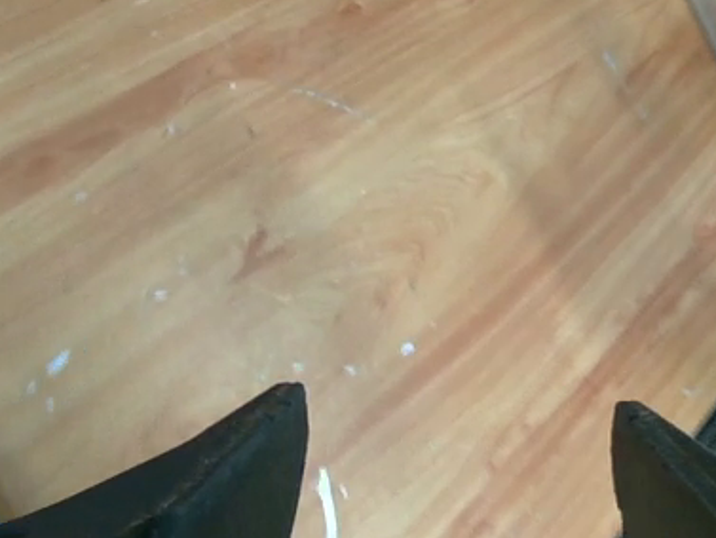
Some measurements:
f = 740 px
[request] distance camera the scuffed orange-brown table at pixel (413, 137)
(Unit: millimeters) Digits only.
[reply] 317
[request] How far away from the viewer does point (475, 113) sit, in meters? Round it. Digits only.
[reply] 0.33
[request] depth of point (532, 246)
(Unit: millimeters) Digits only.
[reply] 335
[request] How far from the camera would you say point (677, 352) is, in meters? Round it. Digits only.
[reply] 0.36
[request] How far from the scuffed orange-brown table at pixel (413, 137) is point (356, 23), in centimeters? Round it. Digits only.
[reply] 5
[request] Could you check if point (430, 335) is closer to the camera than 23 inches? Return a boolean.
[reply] true
